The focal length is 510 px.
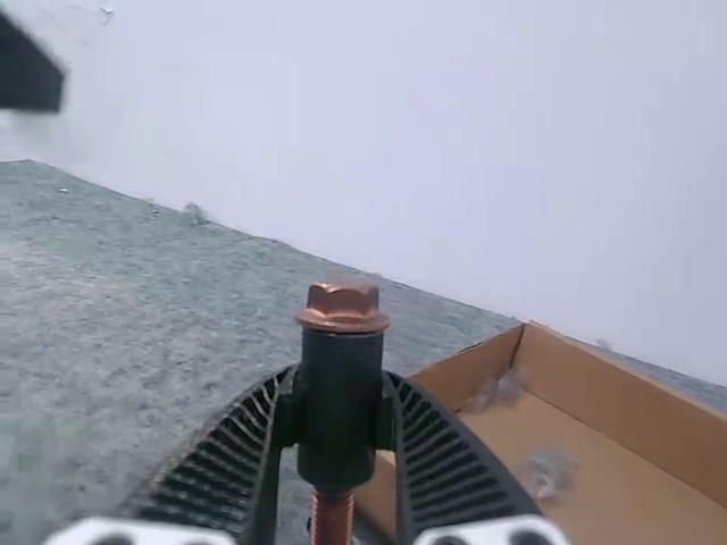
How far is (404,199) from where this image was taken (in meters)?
0.516

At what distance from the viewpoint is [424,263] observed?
20.93 inches

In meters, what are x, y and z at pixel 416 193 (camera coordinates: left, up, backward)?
(-0.057, 0.075, -0.510)

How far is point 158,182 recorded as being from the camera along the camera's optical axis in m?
0.638

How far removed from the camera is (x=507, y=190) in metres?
0.473

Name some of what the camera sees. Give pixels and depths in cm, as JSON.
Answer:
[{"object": "sleeve", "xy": [337, 391], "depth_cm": 11.6}, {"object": "sleeved bolt", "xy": [342, 305], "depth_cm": 11.5}]

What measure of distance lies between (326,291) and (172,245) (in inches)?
18.23

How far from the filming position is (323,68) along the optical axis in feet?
1.673

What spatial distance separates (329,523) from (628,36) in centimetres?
42.0

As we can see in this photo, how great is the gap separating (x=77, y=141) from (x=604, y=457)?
679 millimetres

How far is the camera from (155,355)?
1.168 feet

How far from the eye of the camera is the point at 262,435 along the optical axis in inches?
3.97

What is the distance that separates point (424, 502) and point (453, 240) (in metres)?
0.445

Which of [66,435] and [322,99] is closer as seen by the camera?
[66,435]

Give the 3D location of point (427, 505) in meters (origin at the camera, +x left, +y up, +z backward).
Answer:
(-0.011, -0.038, -0.082)

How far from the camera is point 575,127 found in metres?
0.431

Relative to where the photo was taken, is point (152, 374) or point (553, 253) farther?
point (553, 253)
